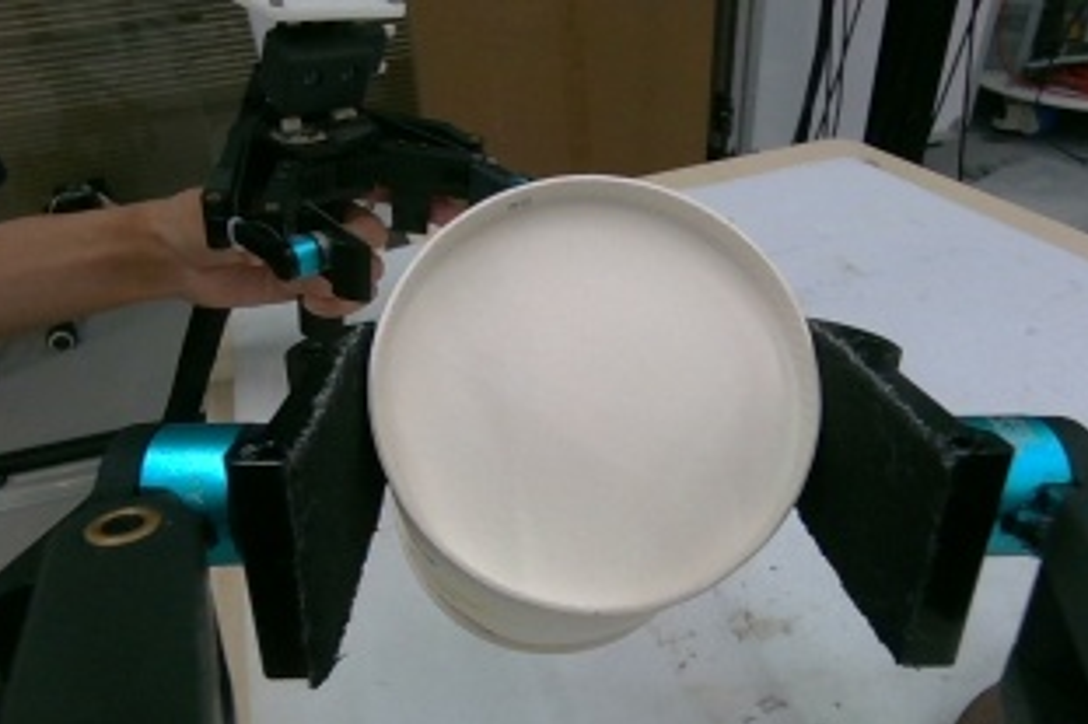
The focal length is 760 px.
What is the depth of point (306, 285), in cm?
36.2
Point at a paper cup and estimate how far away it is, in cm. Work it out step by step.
Location: (592, 375)
Edges: (537, 182), (653, 614)
Size in pixels = √((653 − 537)² + (614 − 182)²) = 447 px
Physical size ≈ 5.6 cm
Distance = focal length × physical size ÷ size in pixels = 760 × 5.6 ÷ 447 = 9.5 cm
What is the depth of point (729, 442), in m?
0.095
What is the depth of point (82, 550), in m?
0.064
